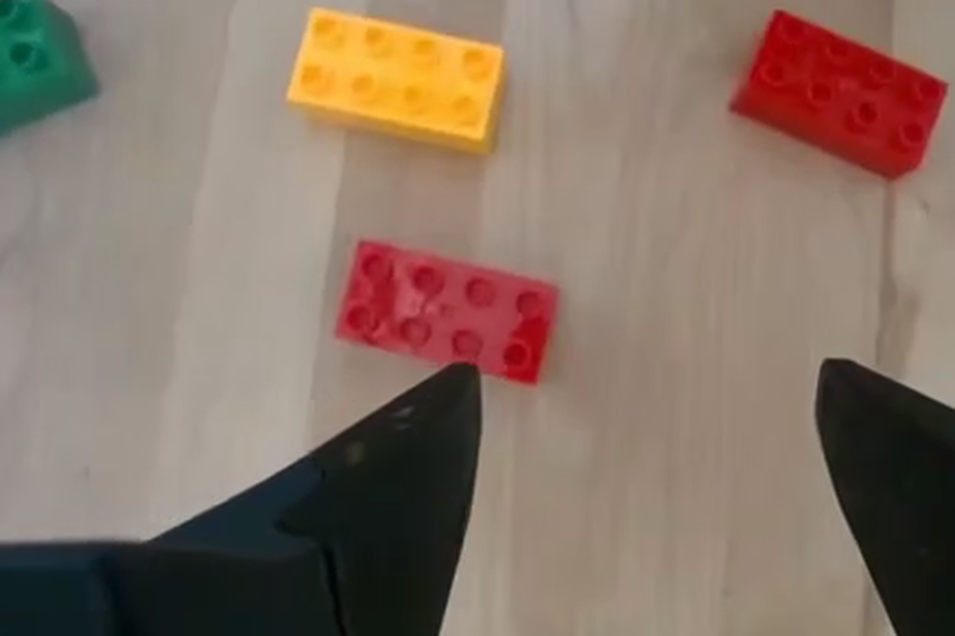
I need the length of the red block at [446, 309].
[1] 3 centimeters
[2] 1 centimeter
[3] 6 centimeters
[3]
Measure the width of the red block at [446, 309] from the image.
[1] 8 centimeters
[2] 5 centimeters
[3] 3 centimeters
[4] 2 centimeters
[3]
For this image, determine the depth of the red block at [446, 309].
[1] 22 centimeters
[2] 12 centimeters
[1]
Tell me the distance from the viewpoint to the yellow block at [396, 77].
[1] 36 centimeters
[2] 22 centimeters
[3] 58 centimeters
[2]
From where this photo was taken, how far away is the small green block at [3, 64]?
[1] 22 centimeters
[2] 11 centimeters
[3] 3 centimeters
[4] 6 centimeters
[1]
